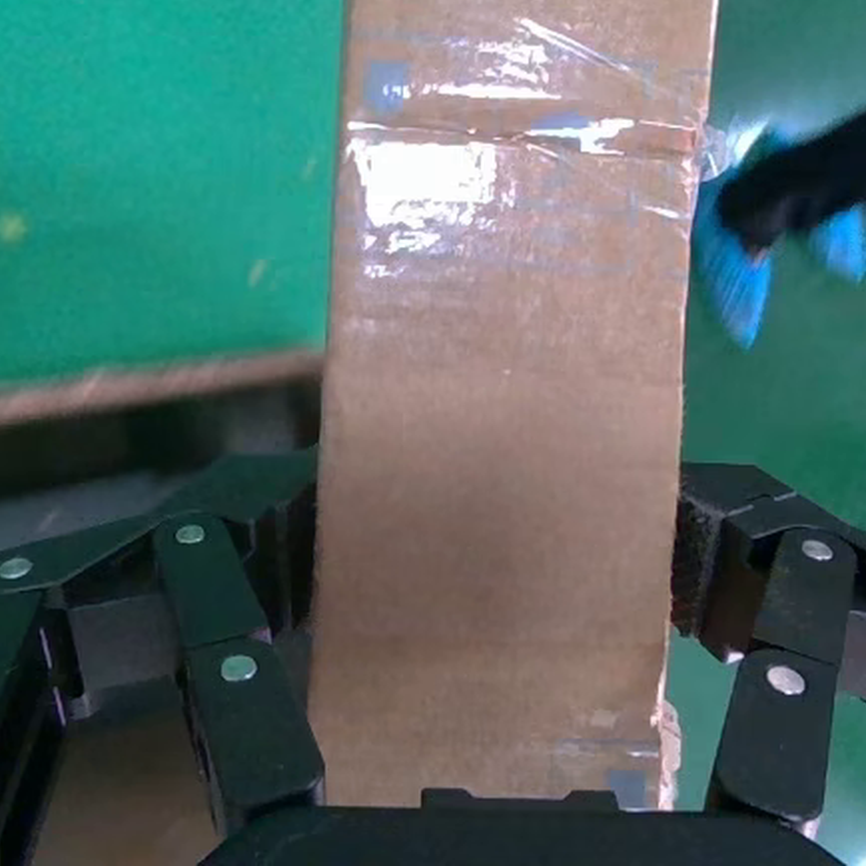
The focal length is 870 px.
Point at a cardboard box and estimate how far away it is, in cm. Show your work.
Pixel: (527, 8)
Endpoints: (329, 345), (681, 365)
Size in pixels = sqrt((681 - 329)**2 + (365 - 345)**2) = 353 px
Actual size ~ 4.9 cm
Distance = focal length * actual size / size in pixels = 870 * 4.9 / 353 = 12.1 cm
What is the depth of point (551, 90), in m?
0.118
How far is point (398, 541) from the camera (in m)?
0.122
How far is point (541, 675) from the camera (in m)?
0.124
